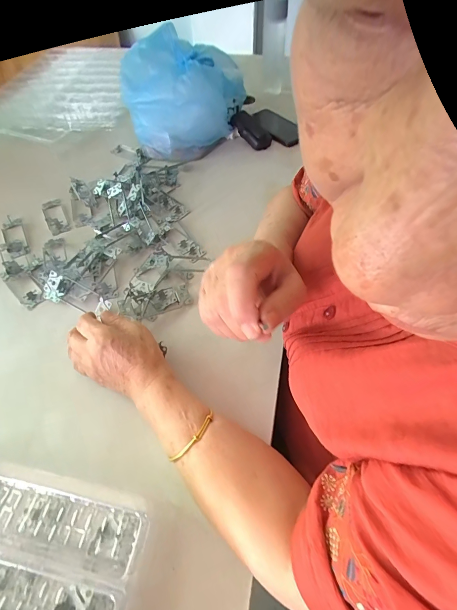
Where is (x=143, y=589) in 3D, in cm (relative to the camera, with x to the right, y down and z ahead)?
(-7.9, 26.6, 29.7)

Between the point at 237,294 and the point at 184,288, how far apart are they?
29.0cm

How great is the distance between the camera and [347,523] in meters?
0.226

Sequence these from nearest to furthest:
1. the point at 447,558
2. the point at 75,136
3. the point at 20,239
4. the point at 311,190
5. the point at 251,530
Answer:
the point at 447,558
the point at 251,530
the point at 311,190
the point at 20,239
the point at 75,136

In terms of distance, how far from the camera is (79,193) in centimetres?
65.6

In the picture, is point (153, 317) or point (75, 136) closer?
point (153, 317)

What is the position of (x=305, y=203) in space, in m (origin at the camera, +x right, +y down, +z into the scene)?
(0.103, -0.136, 0.424)

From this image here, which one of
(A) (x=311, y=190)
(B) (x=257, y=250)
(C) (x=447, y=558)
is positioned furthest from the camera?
(A) (x=311, y=190)

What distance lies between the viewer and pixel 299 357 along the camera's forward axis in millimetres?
295

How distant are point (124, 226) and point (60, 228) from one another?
0.134 meters

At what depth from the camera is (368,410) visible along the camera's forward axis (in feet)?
0.733

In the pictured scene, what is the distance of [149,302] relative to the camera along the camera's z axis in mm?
472

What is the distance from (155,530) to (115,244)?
402 millimetres

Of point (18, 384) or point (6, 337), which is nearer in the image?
point (18, 384)

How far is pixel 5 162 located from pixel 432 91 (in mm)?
965

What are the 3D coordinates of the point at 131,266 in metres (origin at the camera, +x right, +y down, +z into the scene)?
(-0.163, -0.066, 0.536)

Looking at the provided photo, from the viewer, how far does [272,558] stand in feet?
0.847

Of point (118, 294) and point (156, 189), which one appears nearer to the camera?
point (118, 294)

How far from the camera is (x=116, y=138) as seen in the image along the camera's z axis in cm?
82.5

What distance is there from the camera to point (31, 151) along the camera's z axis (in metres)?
0.785

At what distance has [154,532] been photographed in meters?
0.327

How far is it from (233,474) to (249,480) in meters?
0.016

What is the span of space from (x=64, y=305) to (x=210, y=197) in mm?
348
